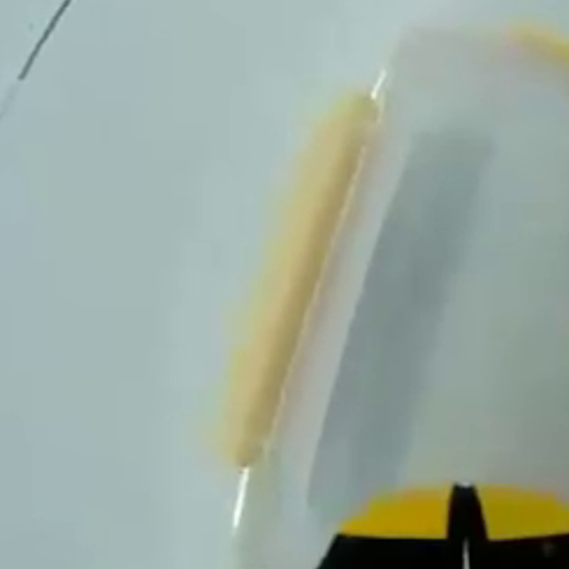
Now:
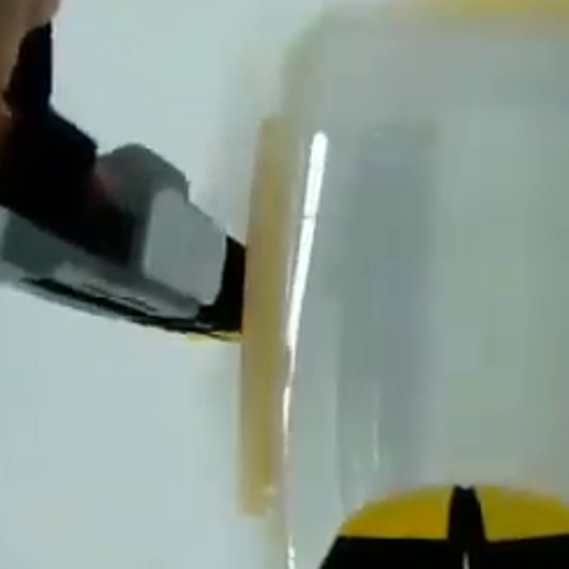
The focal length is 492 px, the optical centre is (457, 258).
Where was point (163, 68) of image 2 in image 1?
[248, 29]
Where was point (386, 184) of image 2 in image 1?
[439, 187]
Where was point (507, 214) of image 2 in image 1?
[543, 240]
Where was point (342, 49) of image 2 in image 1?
[424, 58]
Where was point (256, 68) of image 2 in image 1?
[339, 53]
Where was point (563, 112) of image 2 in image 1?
out of view
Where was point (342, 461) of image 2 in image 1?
[330, 439]
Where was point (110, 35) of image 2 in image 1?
out of view
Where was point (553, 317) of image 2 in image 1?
[567, 343]
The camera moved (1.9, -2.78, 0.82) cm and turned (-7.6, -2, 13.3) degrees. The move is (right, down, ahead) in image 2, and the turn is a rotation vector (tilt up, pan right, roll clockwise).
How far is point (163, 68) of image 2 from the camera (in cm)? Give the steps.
Match in image 1: (248, 29)
Lens distortion: too large to triangulate
Depth by eye ≈ 22.0 cm
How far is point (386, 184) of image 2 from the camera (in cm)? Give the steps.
Match in image 1: (439, 187)
Lens distortion: small
Corrected for the turn = (439, 187) rotated by (7.6, 2, -13.3) degrees = (432, 124)
Disparity in y = 124 - 184 = -60 px
Pixels from centre = 124 - 258 = -134 px
Depth = (focal length × move down - pixels from centre × move ahead) / disparity = (492 × (-2.78) - (-134) × 0.82) / (-60) = (-1367.76 - (-109.88)) / (-60) = -1257.88 / (-60) = 21.0 cm
